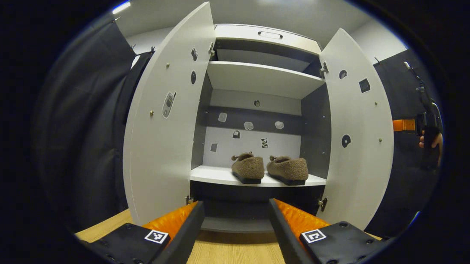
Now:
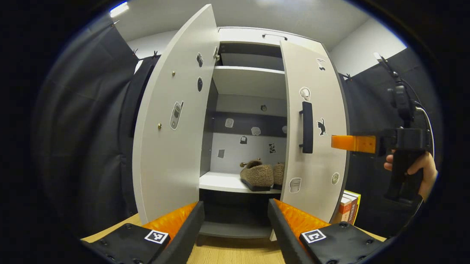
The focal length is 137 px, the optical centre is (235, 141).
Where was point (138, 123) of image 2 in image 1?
[131, 110]
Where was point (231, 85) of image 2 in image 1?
[225, 80]
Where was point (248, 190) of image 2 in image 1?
[239, 183]
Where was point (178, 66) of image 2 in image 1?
[172, 59]
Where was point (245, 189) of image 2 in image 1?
[237, 182]
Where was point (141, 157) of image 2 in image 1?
[132, 142]
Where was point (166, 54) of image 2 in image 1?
[161, 47]
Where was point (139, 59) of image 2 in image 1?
[136, 55]
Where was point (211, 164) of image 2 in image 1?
[203, 158]
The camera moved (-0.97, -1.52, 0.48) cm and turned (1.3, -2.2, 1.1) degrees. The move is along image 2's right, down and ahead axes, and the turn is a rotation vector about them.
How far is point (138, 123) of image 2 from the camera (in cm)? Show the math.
Same point in image 1: (131, 110)
Lens distortion: too large to triangulate
Depth by eye ≈ 14.1 cm
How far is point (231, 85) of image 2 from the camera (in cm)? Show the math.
Same point in image 1: (225, 80)
Lens distortion: too large to triangulate
Depth by eye ≈ 56.5 cm
